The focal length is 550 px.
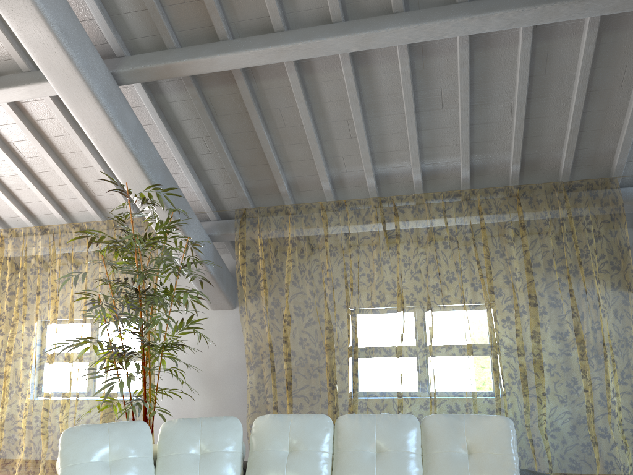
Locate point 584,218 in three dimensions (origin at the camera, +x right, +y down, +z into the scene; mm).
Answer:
(4544, -330, 9296)

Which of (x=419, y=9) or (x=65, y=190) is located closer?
(x=419, y=9)

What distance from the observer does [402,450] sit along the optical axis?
9.51 feet

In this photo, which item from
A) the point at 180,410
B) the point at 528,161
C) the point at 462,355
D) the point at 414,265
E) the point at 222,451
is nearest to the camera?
the point at 222,451

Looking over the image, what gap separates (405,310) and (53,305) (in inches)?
543

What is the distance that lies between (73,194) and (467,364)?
7361 mm

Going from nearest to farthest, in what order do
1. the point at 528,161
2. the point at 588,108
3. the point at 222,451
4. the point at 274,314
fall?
1. the point at 222,451
2. the point at 588,108
3. the point at 528,161
4. the point at 274,314

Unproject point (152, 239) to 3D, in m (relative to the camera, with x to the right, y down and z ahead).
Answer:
(-1.26, 0.01, 4.21)

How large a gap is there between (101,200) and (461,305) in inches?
276

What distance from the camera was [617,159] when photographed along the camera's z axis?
15.3ft

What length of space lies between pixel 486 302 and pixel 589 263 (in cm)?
420

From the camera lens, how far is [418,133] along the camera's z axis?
15.4 feet

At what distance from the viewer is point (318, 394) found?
1088 cm

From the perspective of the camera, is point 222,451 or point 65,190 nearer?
point 222,451

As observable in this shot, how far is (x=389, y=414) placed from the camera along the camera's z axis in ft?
10.0

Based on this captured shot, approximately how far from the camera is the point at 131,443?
9.82 feet

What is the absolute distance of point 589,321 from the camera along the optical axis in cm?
892

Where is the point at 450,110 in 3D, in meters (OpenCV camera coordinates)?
(1.10, -1.04, 4.47)

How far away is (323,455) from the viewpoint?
9.76 feet

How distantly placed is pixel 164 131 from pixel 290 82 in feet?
4.18

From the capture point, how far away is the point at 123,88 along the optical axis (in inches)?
180

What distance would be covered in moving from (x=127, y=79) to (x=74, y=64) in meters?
0.49

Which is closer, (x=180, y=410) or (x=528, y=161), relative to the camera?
(x=528, y=161)
